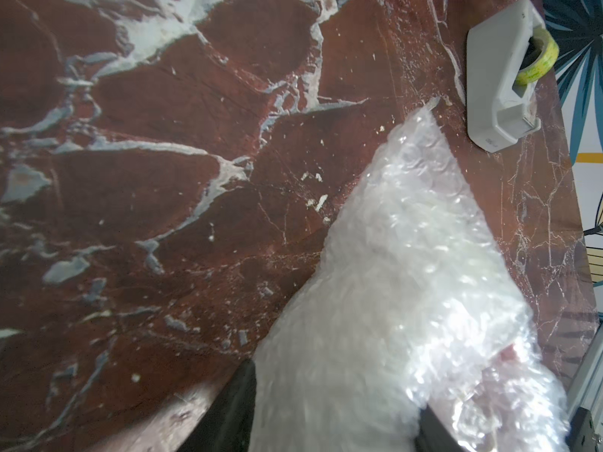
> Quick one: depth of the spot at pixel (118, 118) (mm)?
111
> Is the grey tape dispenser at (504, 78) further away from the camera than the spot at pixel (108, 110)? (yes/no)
yes
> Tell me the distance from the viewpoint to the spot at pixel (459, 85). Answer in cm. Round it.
24
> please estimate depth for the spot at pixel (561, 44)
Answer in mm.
405
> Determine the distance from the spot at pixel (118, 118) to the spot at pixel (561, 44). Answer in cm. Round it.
65
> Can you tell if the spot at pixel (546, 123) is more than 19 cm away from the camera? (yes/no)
yes
